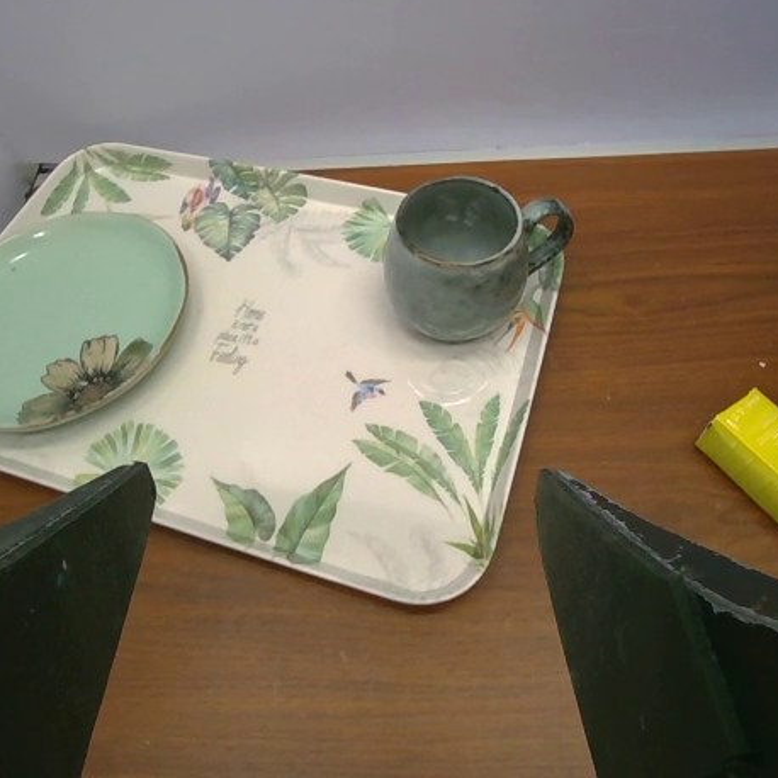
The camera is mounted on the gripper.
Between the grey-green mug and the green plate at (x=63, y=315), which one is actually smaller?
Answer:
The grey-green mug.
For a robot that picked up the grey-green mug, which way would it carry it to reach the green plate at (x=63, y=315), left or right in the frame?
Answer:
Left.
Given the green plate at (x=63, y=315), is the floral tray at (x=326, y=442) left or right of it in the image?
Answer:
Right.
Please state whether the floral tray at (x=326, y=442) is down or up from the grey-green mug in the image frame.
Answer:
Down.
